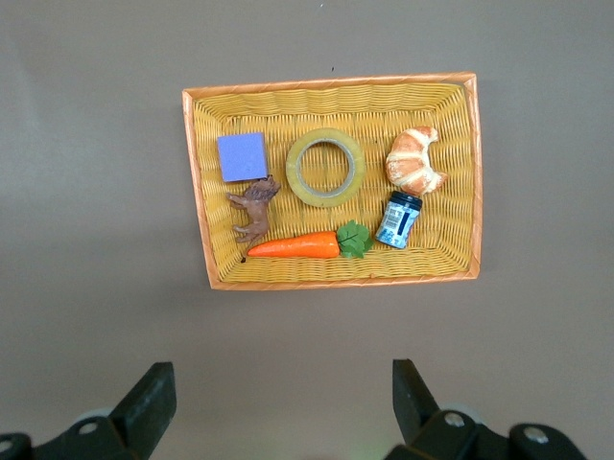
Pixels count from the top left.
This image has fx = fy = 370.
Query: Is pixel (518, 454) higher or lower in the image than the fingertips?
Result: Lower
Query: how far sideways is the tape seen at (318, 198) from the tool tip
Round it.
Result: Right by 1 in
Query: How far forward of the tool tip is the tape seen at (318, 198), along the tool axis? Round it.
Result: 15 in
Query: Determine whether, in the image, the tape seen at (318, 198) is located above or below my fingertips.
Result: Above
